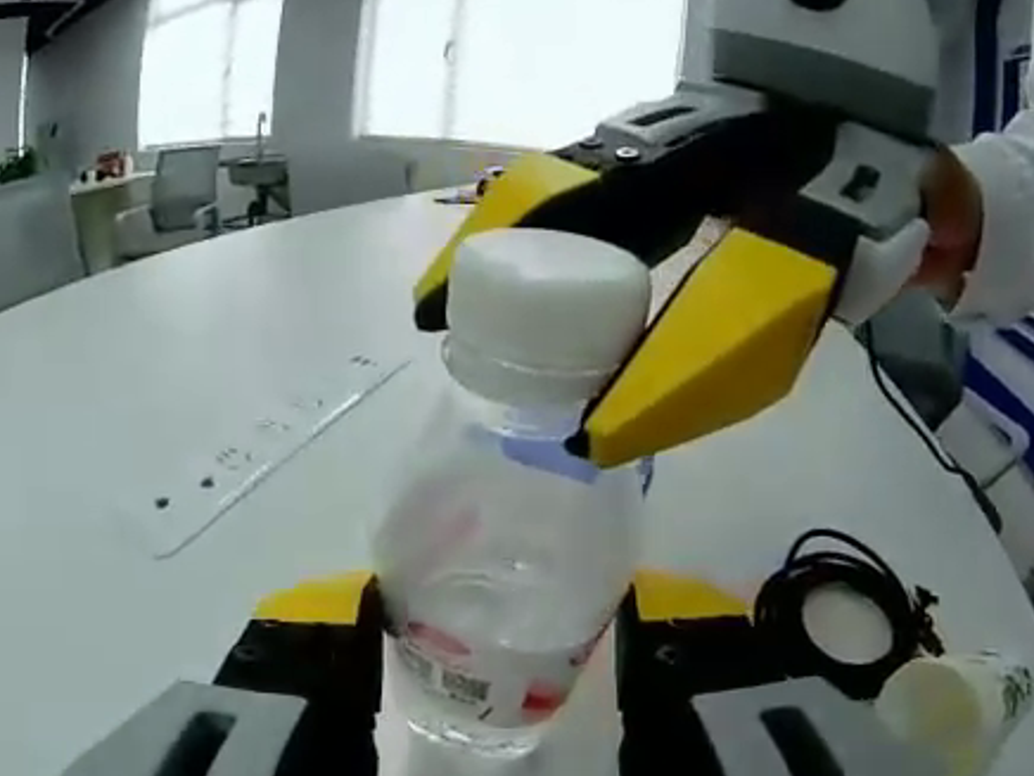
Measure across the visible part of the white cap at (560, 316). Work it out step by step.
Real size ≈ 3.0 cm
Opposite edges: (450, 313), (644, 320)
Apparent size = √((644 − 450)² + (320 − 313)²) = 194 px
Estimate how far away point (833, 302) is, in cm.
7.8
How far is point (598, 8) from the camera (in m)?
1.97
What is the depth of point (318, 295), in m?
0.59
